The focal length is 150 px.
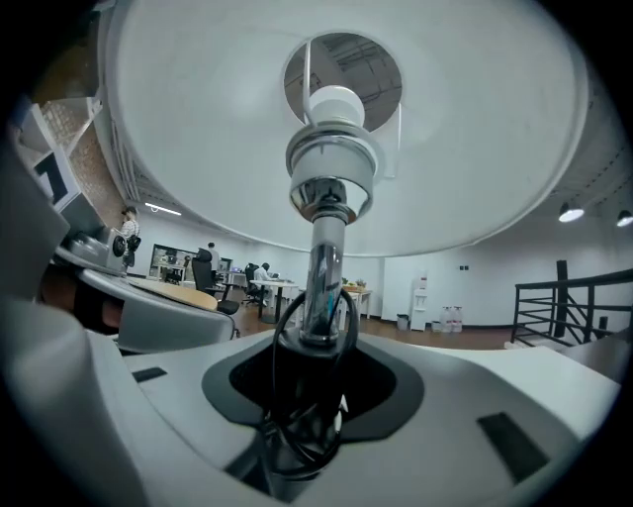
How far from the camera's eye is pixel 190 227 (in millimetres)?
4162

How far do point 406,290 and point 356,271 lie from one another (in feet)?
4.228

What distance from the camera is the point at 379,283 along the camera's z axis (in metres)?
3.398

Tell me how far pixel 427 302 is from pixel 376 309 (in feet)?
3.874

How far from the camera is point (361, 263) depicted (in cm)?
372.6

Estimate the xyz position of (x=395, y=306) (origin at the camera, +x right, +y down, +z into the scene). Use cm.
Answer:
(175.3, 119.4, 295.2)

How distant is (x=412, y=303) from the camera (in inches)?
108.47

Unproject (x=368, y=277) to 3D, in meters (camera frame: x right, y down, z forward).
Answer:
(1.319, 0.636, 3.570)

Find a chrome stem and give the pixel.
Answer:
(325, 268)

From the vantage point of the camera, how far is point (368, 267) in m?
3.611

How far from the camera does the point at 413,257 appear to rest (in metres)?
2.964

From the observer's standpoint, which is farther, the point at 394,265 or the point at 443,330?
the point at 394,265

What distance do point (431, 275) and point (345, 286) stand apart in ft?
6.318

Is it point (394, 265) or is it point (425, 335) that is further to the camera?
point (394, 265)

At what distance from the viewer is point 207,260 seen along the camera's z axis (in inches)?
68.78

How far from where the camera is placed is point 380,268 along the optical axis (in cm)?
345.0

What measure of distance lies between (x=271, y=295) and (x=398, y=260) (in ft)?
10.745
